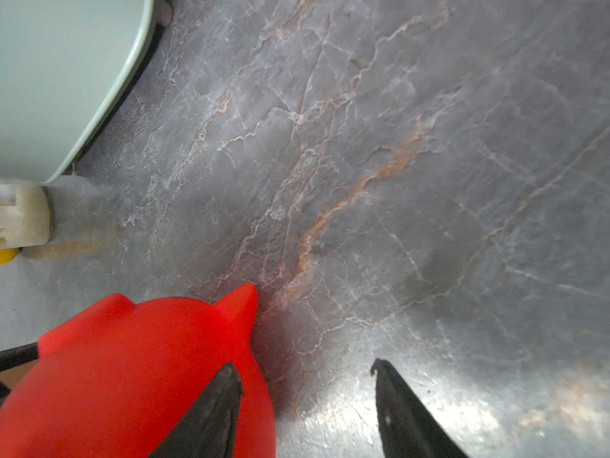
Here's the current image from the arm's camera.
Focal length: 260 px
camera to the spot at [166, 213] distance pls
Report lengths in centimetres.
19 cm
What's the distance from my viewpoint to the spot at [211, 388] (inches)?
3 in
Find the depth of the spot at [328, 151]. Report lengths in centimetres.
12 cm
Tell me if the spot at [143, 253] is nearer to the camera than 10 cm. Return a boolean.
false
